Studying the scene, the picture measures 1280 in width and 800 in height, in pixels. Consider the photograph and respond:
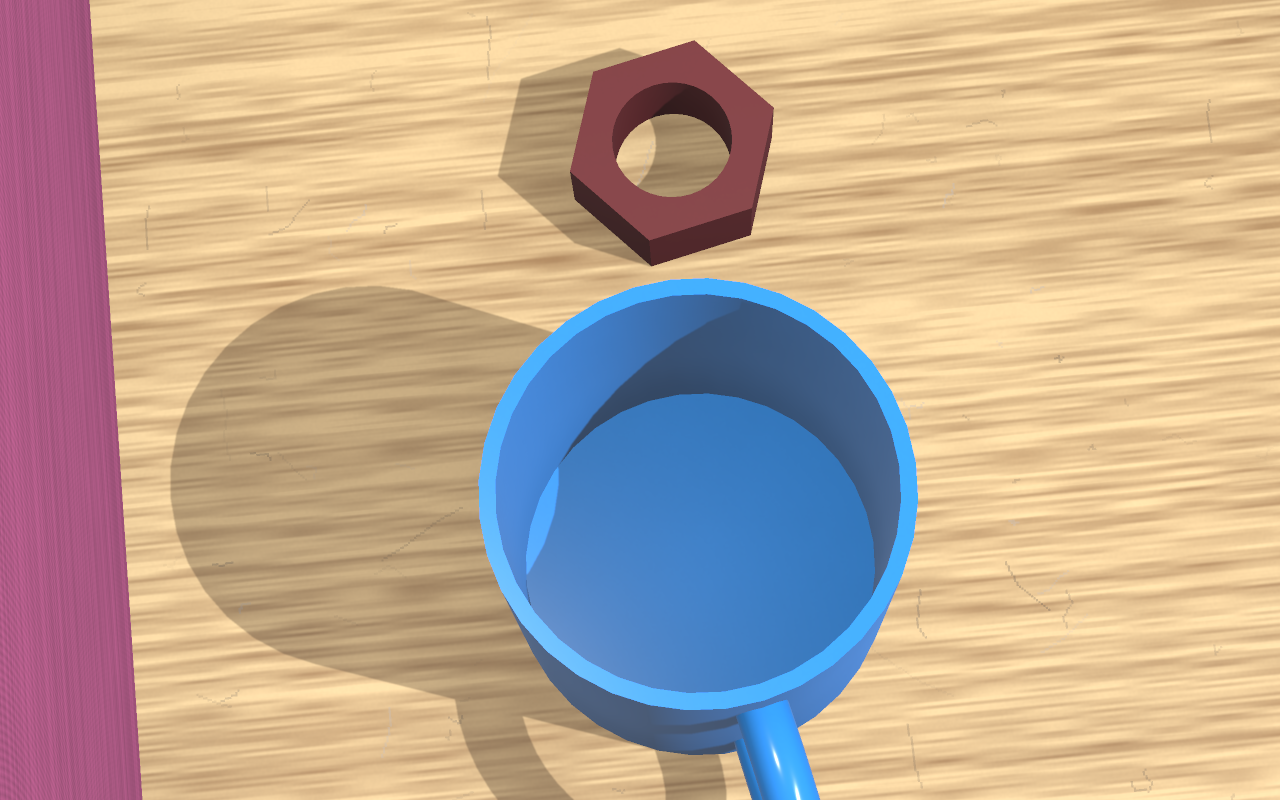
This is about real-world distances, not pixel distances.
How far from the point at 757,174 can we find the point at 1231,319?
0.10 m

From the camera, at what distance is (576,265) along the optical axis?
22.88 inches

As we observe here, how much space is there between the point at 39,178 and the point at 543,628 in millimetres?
137

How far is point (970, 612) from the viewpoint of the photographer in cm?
56.3

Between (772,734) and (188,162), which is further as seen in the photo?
(188,162)

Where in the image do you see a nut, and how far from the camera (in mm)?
(652, 96), 574 mm

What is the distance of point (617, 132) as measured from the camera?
57.5cm

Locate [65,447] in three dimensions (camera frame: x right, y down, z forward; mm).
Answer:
(-110, 9, 523)

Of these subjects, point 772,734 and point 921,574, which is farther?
point 921,574

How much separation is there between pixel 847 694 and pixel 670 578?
43mm

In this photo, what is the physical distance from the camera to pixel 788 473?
0.57m

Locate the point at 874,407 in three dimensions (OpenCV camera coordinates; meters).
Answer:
(0.042, 0.001, 0.493)

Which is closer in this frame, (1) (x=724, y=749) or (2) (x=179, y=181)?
(1) (x=724, y=749)

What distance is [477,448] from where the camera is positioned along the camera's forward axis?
57.3 cm

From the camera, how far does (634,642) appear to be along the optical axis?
1.834 ft

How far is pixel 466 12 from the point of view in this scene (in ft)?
1.95

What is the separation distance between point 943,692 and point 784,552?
43mm

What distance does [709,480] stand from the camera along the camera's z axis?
56.6 centimetres
